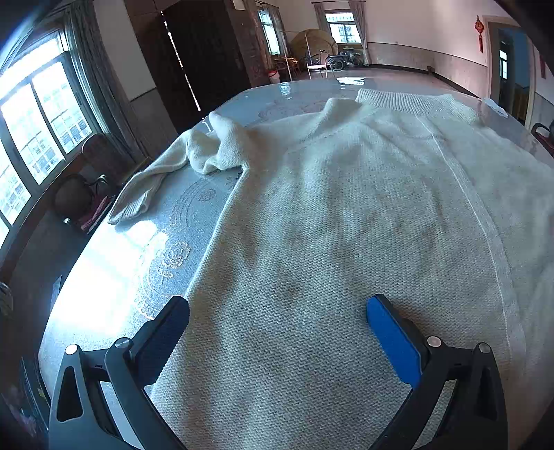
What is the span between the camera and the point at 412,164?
0.537 feet

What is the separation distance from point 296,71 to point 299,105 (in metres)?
6.142

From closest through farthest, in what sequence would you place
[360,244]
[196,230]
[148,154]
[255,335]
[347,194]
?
[255,335] → [360,244] → [347,194] → [196,230] → [148,154]

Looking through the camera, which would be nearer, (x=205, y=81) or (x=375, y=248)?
(x=375, y=248)

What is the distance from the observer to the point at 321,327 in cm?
10.2

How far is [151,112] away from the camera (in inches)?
81.14

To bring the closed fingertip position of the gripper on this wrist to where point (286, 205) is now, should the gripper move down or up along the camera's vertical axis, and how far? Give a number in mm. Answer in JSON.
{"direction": "up", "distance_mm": 57}

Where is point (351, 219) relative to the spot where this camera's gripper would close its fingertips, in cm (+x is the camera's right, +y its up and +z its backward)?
(5.2, 4.5, -1.0)

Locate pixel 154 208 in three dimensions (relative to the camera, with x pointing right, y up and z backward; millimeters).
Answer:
(-158, 32, -238)

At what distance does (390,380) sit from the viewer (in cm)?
7.3

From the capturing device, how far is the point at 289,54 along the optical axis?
15.453 feet

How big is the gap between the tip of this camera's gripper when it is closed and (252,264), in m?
0.022

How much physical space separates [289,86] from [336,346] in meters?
0.702

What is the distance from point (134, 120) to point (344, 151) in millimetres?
2698

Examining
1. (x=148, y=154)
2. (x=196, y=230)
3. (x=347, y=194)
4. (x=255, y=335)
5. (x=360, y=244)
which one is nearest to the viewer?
(x=255, y=335)

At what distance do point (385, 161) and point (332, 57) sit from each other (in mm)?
6707

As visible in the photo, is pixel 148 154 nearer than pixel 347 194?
No

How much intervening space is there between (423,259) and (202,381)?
0.488 ft

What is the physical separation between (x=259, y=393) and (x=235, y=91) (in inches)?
136.96

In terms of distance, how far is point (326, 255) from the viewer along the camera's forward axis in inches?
5.04

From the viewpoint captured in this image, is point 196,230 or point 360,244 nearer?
point 360,244

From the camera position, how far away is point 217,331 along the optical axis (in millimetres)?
110

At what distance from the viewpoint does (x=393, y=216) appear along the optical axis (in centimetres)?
13.4

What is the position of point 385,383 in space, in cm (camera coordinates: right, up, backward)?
(5.2, -7.2, -7.3)

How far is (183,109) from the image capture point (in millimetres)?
2615

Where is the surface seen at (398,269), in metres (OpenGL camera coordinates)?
(0.072, -0.021, -0.110)

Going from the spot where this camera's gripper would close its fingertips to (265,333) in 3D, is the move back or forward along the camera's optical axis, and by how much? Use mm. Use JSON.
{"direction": "back", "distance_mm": 25}
